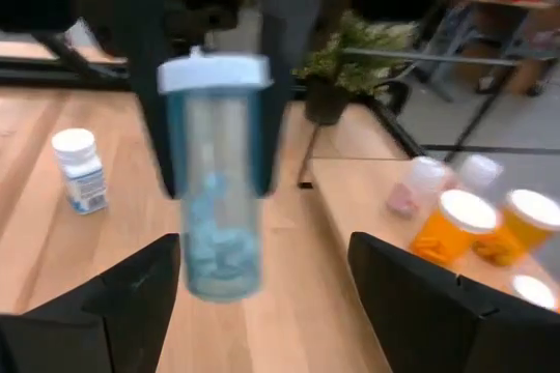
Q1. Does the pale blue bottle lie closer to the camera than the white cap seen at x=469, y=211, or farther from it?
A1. Closer.

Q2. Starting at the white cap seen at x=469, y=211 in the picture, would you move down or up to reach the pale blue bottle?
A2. Up.

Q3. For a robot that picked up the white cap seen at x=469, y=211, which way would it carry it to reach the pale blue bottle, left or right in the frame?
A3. Left.

